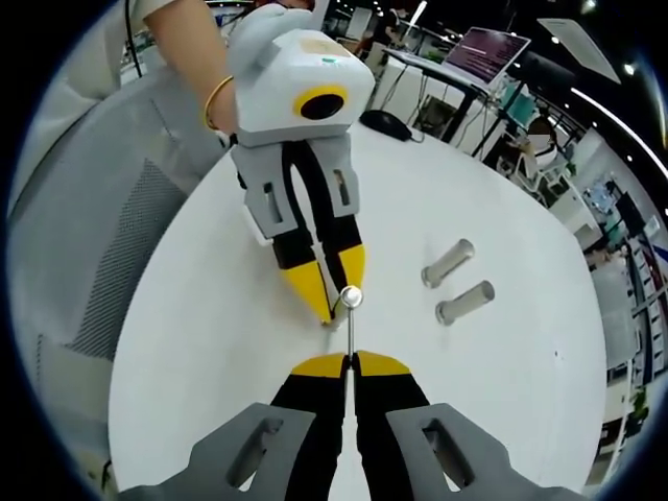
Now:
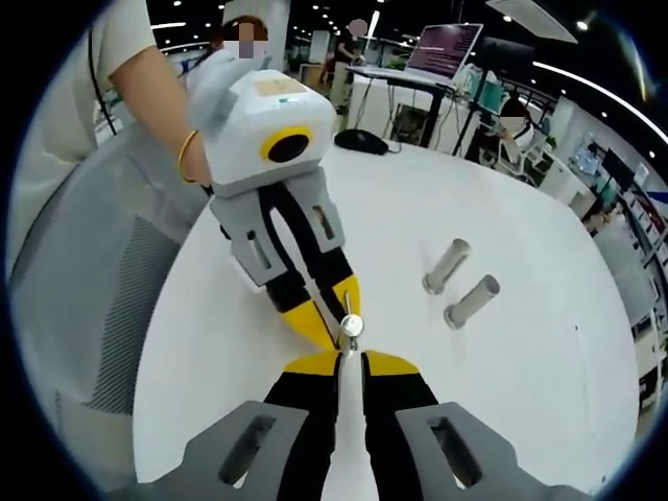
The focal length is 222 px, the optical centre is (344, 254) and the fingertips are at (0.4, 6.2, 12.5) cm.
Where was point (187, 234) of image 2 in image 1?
[196, 185]
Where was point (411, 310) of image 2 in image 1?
[406, 298]
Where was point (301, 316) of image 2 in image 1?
[302, 277]
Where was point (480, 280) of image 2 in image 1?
[477, 284]
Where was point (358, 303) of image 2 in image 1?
[361, 275]
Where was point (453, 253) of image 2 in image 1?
[457, 252]
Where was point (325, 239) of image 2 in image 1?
[340, 204]
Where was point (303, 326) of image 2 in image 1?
[303, 288]
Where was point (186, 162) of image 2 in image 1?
[213, 108]
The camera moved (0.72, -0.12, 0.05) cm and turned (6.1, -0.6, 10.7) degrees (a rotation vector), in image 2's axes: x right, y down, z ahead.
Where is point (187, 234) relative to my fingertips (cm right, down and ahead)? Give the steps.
Same point in image 1: (196, 185)
Lens distortion: too large to triangulate
Depth: about 24.1 cm
Right of the camera: about -21.0 cm
Down from the camera: about -2.7 cm
Offset = (right, down, depth) - fingertips = (-21.0, -2.7, 24.1) - (0.4, 6.2, 12.5) = (-21.4, -8.9, 11.6) cm
Between the fingers? no
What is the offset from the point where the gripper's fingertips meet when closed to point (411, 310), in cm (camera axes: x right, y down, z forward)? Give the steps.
Same point in image 1: (406, 298)
Lens distortion: small
Corrected for the turn = (406, 298) rotated by (-6.1, 0.6, -10.7) degrees = (420, 310)
Shift in x = 420 - 411 = 9 px, too small to triangulate
Depth: about 20.1 cm
Right of the camera: about 6.4 cm
Down from the camera: about 5.4 cm
Offset = (right, down, depth) - fingertips = (6.4, 5.4, 20.1) - (0.4, 6.2, 12.5) = (6.0, -0.8, 7.6) cm
Between the fingers? no
